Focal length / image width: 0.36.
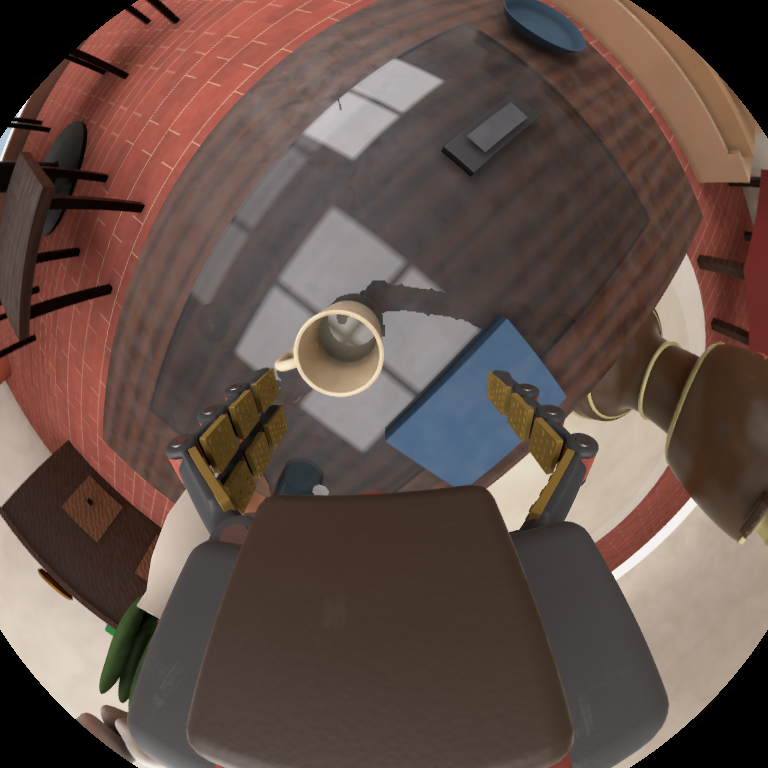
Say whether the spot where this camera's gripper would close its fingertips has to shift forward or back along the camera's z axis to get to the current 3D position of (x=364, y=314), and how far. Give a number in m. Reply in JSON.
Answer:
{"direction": "forward", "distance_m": 0.090}

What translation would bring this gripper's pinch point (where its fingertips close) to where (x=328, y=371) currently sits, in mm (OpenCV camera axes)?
(-63, -19, 138)

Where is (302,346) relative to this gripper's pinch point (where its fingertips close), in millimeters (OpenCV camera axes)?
(-81, -42, 96)

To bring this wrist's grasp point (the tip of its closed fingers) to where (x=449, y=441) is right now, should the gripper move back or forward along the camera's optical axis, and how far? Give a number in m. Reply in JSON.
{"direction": "forward", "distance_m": 0.208}

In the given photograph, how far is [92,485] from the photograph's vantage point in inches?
41.16

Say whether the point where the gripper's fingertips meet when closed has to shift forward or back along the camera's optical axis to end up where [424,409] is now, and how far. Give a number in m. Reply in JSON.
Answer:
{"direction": "forward", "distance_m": 0.186}

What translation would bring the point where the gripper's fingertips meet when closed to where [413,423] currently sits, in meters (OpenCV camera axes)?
(0.040, 0.048, 0.194)

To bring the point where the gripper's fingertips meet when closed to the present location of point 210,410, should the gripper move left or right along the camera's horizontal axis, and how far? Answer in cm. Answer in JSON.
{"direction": "left", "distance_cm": 7.9}

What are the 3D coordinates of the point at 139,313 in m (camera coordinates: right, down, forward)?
(-0.397, -0.114, 0.311)

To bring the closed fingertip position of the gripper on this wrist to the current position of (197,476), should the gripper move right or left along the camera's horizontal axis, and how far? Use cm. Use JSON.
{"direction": "left", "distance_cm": 5.8}

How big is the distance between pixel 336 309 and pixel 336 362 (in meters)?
0.109

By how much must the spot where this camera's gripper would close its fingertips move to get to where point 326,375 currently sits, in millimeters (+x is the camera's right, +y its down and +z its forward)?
(-63, -14, 127)

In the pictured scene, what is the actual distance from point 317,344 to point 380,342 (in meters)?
0.109

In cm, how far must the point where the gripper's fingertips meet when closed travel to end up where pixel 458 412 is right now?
21.7

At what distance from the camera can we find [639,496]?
4.356ft

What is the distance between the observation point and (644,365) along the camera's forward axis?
1.710ft

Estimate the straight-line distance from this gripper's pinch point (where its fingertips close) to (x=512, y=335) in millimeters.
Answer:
228

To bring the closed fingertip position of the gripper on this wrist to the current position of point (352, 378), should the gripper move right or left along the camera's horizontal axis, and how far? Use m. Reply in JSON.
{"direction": "left", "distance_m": 0.034}

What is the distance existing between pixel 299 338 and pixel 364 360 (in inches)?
4.19

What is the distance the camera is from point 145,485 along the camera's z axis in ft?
3.785
